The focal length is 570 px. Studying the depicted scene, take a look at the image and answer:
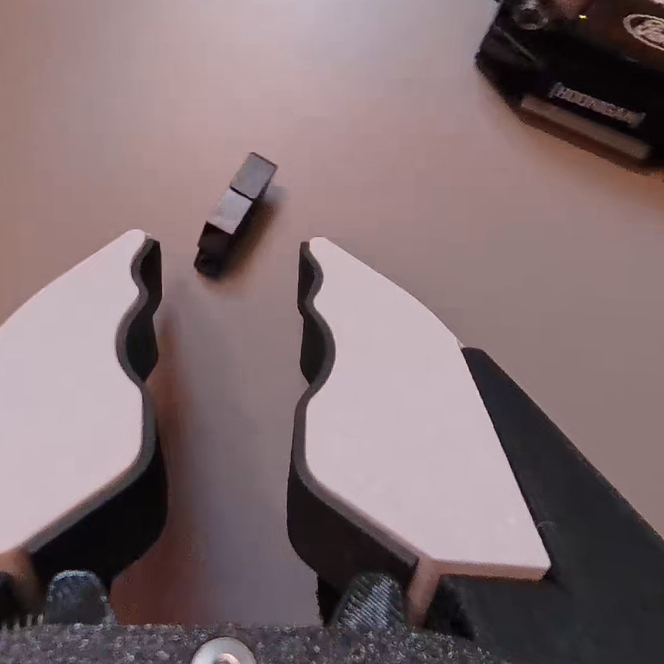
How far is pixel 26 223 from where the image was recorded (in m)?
0.151

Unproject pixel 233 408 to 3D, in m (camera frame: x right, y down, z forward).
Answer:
(-0.028, 0.020, 0.152)

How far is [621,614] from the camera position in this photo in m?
0.067

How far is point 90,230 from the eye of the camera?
5.99 inches

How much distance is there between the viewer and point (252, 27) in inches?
6.12

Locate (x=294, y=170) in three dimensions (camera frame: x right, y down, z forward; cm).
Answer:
(-1.1, -4.6, 15.5)

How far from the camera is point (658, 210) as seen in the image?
0.158m

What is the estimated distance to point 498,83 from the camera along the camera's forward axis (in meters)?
0.156

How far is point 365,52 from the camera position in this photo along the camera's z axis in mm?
156

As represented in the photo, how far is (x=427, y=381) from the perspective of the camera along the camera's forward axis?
0.091 metres

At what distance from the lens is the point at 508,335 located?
0.156 metres
